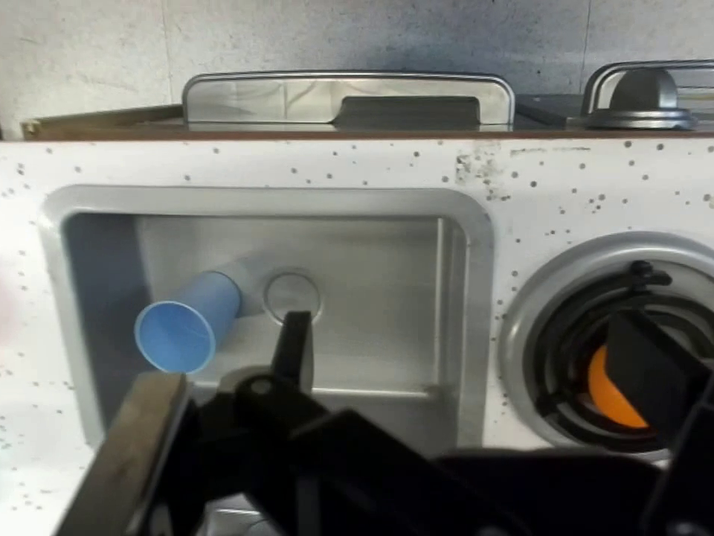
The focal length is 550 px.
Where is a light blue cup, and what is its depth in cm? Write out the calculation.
Location: (183, 324)
Opposite edges: (144, 356), (239, 296)
Apparent size = sqrt((239 - 144)^2 + (356 - 296)^2) = 112 px
True size: about 7.0 cm
Distance from the camera = focal length * true size / apparent size = 550 * 7.0 / 112 = 34.4 cm
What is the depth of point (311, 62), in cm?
79.8
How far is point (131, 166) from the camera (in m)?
0.288
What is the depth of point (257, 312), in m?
0.385
